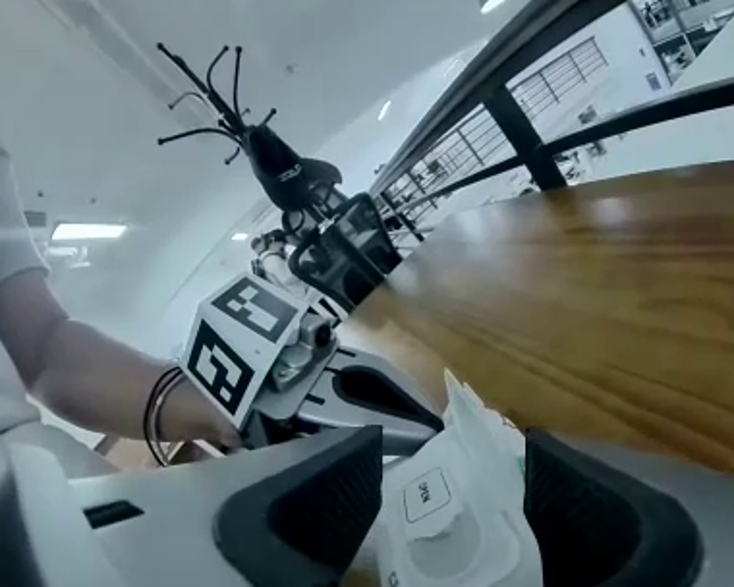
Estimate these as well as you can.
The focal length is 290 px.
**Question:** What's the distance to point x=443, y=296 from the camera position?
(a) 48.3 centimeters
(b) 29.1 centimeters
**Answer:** (a)

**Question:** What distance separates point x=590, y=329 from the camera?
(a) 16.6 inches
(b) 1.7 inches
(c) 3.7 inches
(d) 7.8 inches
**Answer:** (d)

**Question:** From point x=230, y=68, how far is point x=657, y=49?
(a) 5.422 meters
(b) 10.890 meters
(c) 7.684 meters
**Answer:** (c)

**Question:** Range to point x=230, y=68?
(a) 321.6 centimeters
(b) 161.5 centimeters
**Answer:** (a)

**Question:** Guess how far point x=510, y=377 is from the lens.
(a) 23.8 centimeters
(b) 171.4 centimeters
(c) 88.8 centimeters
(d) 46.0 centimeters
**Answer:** (a)

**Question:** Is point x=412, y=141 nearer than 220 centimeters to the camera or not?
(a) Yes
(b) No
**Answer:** (a)

